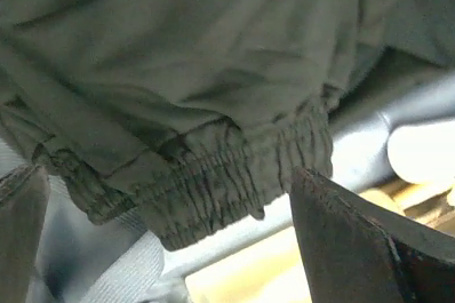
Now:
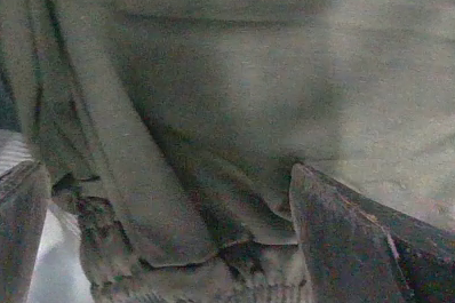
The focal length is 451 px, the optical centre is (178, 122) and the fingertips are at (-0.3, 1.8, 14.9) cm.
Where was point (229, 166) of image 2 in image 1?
[136, 89]
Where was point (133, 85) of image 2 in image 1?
[47, 66]
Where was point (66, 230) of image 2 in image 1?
[56, 184]
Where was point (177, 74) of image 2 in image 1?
[72, 46]
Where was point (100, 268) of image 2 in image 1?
[83, 195]
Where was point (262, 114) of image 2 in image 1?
[138, 44]
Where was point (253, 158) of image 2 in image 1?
[144, 76]
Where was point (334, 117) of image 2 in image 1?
[181, 25]
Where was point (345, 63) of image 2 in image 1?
out of view
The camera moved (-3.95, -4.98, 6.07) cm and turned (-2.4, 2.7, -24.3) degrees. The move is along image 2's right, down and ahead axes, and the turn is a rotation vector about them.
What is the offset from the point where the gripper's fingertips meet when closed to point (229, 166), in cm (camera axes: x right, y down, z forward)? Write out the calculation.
Match in image 1: (136, 89)
Lens distortion: small
Corrected for the turn = (136, 89) rotated by (2.4, -2.7, 24.3) degrees = (136, 51)
Parallax in y = 51 − 166 = -115 px
Pixels from centre = 51 − 122 = -71 px
Depth = (focal length × move down − pixels from centre × move ahead) ÷ parallax = (451 × (-4.98) − (-71) × 6.07) ÷ (-115) = (-2245.98 − (-430.97)) ÷ (-115) = -1815.01 ÷ (-115) = 15.8 cm
Right of the camera = (x − centre x) × depth ÷ focal length = (229 − 178) × 15.8 ÷ 451 = 1.8 cm
Down from the camera = (y − centre y) × depth ÷ focal length = (166 − 122) × 15.8 ÷ 451 = 1.5 cm
Offset = (right, down, depth) − fingertips = (1.8, 1.5, 15.8) − (-0.3, 1.8, 14.9) = (2.1, -0.3, 0.9) cm
Would the fingertips close on that exact spot? maybe
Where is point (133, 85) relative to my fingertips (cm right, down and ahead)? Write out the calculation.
Match in image 1: (47, 66)
Lens distortion: small
Corrected for the turn = (47, 66) rotated by (2.4, -2.7, 24.3) degrees = (63, -8)
Parallax in y = -8 − 85 = -93 px
Pixels from centre = -8 − 122 = -130 px
Depth = (focal length × move down − pixels from centre × move ahead) ÷ parallax = (451 × (-4.98) − (-130) × 6.07) ÷ (-93) = (-2245.98 − (-789.1)) ÷ (-93) = -1456.88 ÷ (-93) = 15.7 cm
Right of the camera = (x − centre x) × depth ÷ focal length = (133 − 178) × 15.7 ÷ 451 = -1.6 cm
Down from the camera = (y − centre y) × depth ÷ focal length = (85 − 122) × 15.7 ÷ 451 = -1.3 cm
Offset = (right, down, depth) − fingertips = (-1.6, -1.3, 15.7) − (-0.3, 1.8, 14.9) = (-1.3, -3.1, 0.8) cm
Would the fingertips close on that exact spot? no
